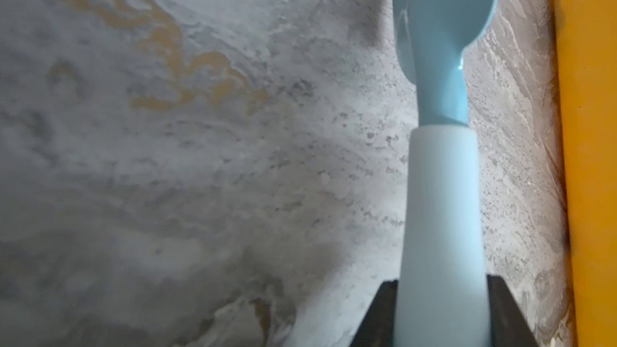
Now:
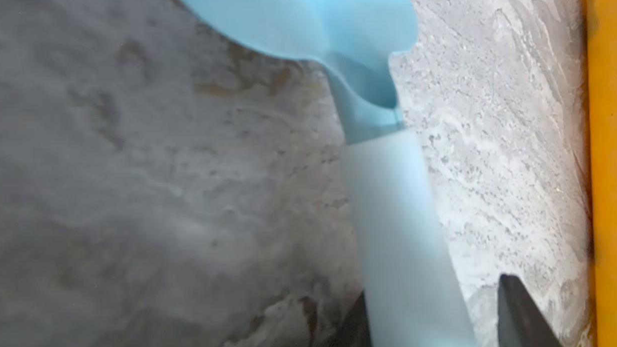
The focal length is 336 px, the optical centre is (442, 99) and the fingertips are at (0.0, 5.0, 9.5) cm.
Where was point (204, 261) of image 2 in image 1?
[147, 268]
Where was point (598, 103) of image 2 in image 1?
[568, 96]
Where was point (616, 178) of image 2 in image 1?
[586, 168]
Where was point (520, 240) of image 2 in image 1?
[489, 234]
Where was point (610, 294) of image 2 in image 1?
[587, 282]
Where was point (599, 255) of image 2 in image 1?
[575, 245]
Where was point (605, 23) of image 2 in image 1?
[570, 18]
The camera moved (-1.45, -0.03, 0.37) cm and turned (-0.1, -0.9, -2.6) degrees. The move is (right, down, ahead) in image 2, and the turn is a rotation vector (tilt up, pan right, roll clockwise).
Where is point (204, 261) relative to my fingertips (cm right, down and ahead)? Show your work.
Same point in image 1: (147, 268)
Lens distortion: small
With the camera's turn undone = (147, 268) rotated by (0.1, 0.9, 2.6) degrees = (149, 252)
Disparity in x = 149 - 204 = -55 px
Pixels from centre = 149 - 442 = -293 px
Depth = (focal length * move right - pixels from centre * move ahead) / disparity = (336 * (-1.45) - (-293) * 0.37) / (-55) = (-487.2 - (-108.41)) / (-55) = -378.79 / (-55) = 6.9 cm
Right of the camera ~ -4.9 cm
Down from the camera ~ 3.1 cm
From the fingertips = (right, down, depth) - fingertips = (-4.9, 3.1, 6.9) - (0.0, 5.0, 9.5) = (-4.9, -1.9, -2.6) cm
Is that point where the fingertips would close? no
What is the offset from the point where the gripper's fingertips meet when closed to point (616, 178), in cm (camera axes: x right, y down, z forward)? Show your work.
Same point in image 1: (586, 168)
Lens distortion: small
With the camera's turn undone = (586, 168) rotated by (0.1, 0.9, 2.6) degrees = (589, 174)
Disparity in x = 589 - 616 = -27 px
Pixels from centre = 589 - 442 = 147 px
Depth = (focal length * move right - pixels from centre * move ahead) / disparity = (336 * (-1.45) - 147 * 0.37) / (-27) = (-487.2 - 54.39) / (-27) = -541.59 / (-27) = 20.1 cm
Right of the camera ~ 10.5 cm
Down from the camera ~ 4.4 cm
From the fingertips = (right, down, depth) - fingertips = (10.5, 4.4, 20.1) - (0.0, 5.0, 9.5) = (10.5, -0.6, 10.6) cm
Is that point where the fingertips would close? no
